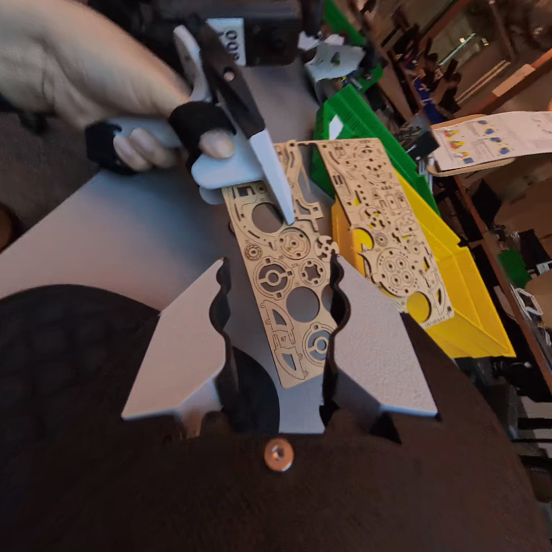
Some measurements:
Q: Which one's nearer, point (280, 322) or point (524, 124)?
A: Point (280, 322)
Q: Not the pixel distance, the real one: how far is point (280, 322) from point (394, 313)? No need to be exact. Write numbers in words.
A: Nine centimetres
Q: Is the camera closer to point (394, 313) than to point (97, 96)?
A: Yes
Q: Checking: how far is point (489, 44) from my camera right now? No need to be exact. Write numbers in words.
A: Four hundred seventy-four centimetres
